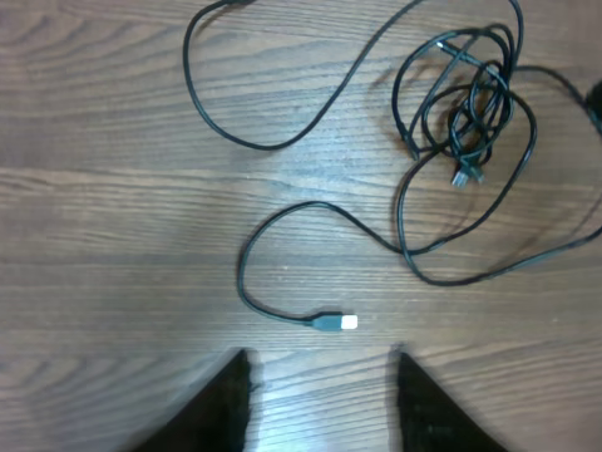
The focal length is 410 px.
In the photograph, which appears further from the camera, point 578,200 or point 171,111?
point 578,200

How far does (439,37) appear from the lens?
368 millimetres

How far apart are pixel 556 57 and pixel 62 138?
45.8cm

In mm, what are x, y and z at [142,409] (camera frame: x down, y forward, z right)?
(164, 370, -141)

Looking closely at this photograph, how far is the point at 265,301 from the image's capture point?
1.226ft

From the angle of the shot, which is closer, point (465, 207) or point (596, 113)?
point (596, 113)

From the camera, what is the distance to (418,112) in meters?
0.372

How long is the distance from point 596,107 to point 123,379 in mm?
403

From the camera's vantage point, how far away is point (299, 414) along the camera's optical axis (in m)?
0.386

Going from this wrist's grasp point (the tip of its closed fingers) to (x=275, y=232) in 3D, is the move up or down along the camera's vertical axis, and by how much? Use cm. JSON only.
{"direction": "up", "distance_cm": 2.8}

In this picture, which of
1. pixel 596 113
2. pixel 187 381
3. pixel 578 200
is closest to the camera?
pixel 596 113

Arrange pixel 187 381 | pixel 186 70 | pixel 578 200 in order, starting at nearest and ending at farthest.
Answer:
pixel 186 70, pixel 187 381, pixel 578 200

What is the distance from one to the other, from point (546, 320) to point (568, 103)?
222mm

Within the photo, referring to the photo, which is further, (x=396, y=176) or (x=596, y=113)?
(x=396, y=176)

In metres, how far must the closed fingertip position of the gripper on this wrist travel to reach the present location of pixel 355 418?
0.338

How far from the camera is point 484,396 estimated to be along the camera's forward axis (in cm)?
40.5

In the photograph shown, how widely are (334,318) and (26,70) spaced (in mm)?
328

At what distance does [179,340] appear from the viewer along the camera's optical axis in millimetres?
369

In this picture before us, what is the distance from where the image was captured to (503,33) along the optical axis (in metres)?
0.375

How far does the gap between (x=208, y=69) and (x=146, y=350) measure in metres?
0.250

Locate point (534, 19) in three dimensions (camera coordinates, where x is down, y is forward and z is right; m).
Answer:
(-0.200, 0.377, 0.226)

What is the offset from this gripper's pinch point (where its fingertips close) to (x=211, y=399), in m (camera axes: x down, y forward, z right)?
(-0.005, -0.026, -0.021)

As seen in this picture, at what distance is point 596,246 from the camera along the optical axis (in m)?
0.404

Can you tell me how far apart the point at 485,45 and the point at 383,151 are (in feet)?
0.469

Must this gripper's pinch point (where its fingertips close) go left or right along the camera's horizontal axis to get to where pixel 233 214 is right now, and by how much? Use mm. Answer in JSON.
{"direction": "left", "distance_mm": 64}

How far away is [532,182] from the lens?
39.1cm

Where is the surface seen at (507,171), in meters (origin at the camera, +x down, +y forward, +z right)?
(-0.054, 0.387, 0.203)
